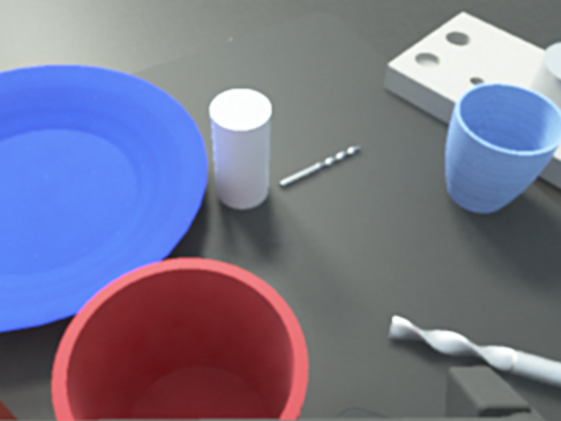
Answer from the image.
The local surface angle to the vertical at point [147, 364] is 10 degrees.
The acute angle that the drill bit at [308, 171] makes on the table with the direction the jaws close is 33 degrees.
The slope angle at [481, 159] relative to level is 87 degrees.
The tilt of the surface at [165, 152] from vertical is 64 degrees.
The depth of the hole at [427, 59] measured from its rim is 0.2 inches.
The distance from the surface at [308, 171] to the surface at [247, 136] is 2.5 inches.
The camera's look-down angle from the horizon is 50 degrees.
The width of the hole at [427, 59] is 0.7 inches.
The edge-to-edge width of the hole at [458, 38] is 0.7 inches.
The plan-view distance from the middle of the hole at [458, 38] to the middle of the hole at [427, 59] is 1.3 inches.
